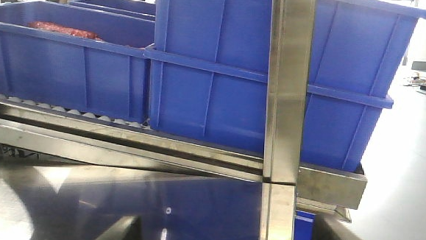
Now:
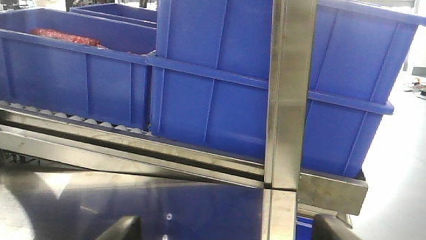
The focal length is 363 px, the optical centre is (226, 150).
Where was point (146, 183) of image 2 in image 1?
[145, 177]
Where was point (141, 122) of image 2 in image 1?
[140, 116]
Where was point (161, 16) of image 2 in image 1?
[160, 9]
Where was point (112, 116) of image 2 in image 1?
[110, 110]
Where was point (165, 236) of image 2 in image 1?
[164, 230]
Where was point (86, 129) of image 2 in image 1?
[84, 123]
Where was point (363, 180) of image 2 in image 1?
[362, 174]
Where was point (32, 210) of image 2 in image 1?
[31, 204]
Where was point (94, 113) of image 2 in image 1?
[93, 107]
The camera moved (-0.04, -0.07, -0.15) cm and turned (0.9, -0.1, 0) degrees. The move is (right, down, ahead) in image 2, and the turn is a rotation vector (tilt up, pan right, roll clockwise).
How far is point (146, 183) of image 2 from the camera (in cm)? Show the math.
Same point in image 1: (145, 177)
Lens distortion: small
Corrected for the turn = (145, 177) rotated by (-0.9, 0.1, 0) degrees = (146, 183)
Shift in x = 146 - 146 = 0 px, too small to triangulate
Estimated depth ≈ 69.9 cm
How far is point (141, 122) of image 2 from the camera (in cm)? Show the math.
Same point in image 1: (140, 116)
Lens distortion: small
Corrected for the turn = (140, 116) rotated by (-0.9, 0.1, 0) degrees = (141, 122)
Shift in x = 141 - 141 = 0 px, too small to triangulate
Estimated depth ≈ 84.3 cm
